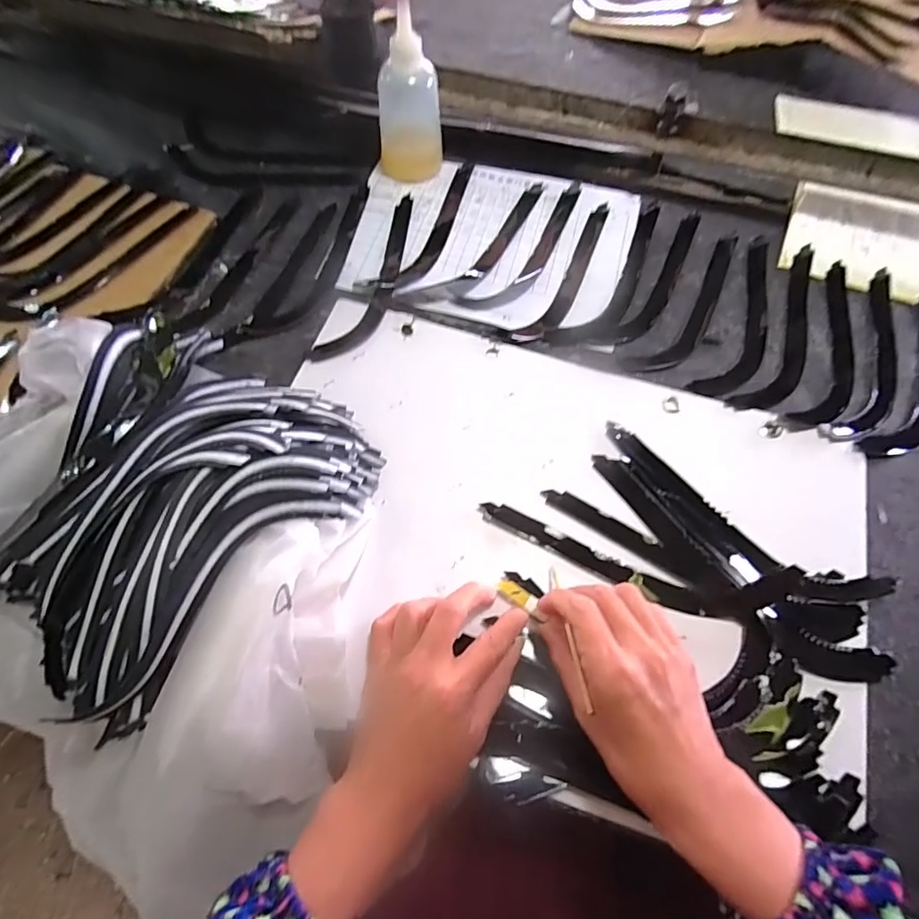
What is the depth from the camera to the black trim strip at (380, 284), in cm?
47.5
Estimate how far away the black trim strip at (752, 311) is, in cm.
45.6
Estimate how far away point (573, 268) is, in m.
0.483
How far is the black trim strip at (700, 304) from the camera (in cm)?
46.9
